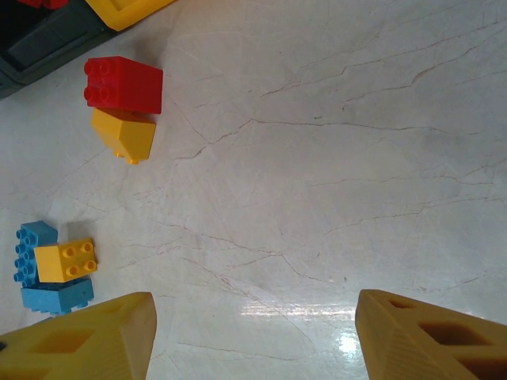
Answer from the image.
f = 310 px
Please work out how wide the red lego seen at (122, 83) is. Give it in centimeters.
3.2 cm
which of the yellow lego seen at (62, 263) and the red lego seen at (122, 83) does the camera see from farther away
The yellow lego
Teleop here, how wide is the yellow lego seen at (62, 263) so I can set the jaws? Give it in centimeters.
3.1 cm
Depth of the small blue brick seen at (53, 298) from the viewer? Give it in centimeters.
27.0 cm
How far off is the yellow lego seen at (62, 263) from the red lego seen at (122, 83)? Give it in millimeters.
162 mm
